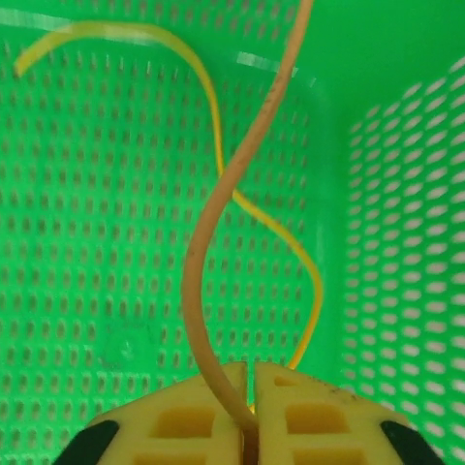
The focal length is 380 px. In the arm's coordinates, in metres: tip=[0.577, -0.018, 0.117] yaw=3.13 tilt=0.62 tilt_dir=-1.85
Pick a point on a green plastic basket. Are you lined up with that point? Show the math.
Green plastic basket: at (404, 243)
Spot straight below the gripper: (214, 337)
Offset right in the image ≈ 0.073 m
Offset up in the image ≈ 0.041 m
Image right, in the arm's axes = (cos(yaw), sin(yaw)) = (cos(3.13), sin(3.13)) = (-1.000, 0.012)
Image up, in the arm's axes = (-sin(yaw), cos(yaw)) = (-0.012, -1.000)
Move = offset right * image right + offset up * image up = 0.073 * (-1.000, 0.012) + 0.041 * (-0.012, -1.000) = (-0.073, -0.040) m
New position = tip + move = (0.577, -0.018) + (-0.073, -0.040) = (0.504, -0.058) m
Distance to move = sqrt((-0.073)^2 + (-0.040)^2) = 0.083 m
Lined up (within 0.02 m)? 0.083 >= 0.02, so no
